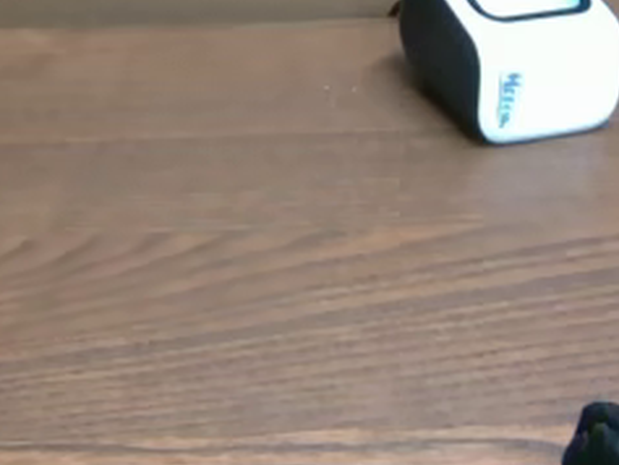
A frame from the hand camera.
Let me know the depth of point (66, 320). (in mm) 347 millimeters.
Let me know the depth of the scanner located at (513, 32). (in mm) 464 millimeters.
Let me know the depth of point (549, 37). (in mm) 469 millimeters.
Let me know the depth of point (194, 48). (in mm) 571 millimeters.
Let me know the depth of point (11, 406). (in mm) 308 millimeters.
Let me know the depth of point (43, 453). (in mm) 293 millimeters.
